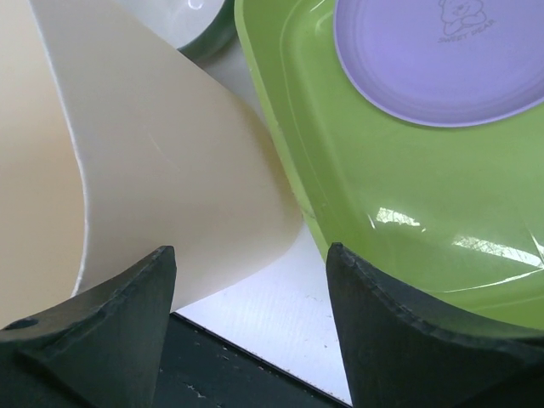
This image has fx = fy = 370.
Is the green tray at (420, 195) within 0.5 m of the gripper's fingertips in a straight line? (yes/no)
Yes
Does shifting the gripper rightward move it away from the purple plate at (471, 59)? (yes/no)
No
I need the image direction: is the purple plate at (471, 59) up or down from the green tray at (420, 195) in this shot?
Up
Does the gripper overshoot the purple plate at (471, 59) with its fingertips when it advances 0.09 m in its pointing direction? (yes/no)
No
